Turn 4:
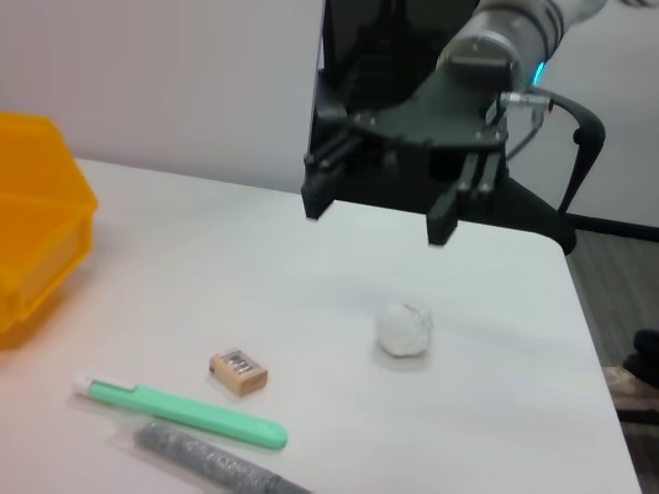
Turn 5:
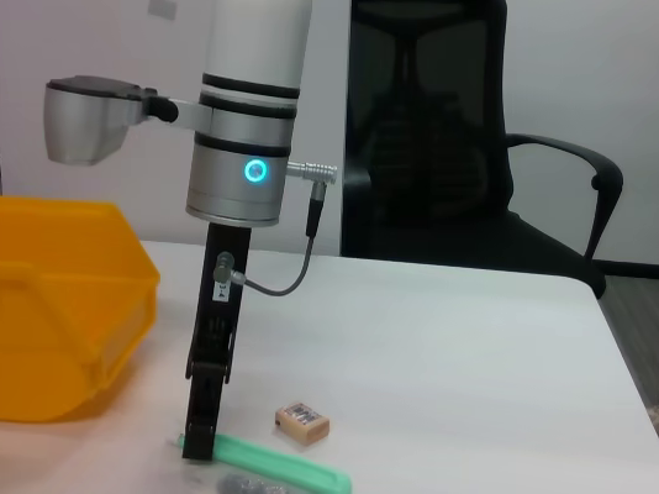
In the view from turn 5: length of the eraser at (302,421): 1.4 inches
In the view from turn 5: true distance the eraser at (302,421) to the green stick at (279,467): 1.7 inches
